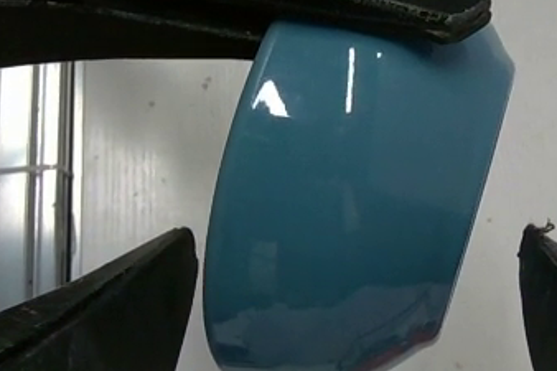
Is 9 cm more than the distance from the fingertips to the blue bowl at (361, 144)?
Yes.
